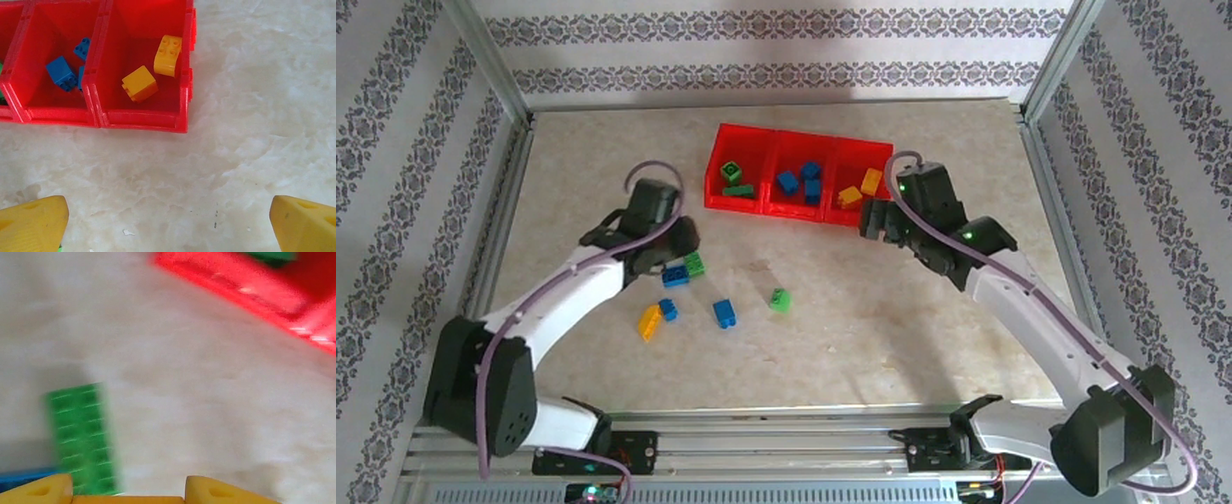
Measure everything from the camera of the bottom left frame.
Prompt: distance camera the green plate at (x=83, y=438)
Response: 17.7 centimetres

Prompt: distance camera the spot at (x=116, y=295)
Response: 21.8 centimetres

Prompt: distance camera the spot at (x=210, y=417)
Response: 23.6 centimetres

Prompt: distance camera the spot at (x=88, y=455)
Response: 17.7 centimetres

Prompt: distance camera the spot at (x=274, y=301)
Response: 22.4 centimetres

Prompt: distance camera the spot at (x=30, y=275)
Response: 19.7 centimetres

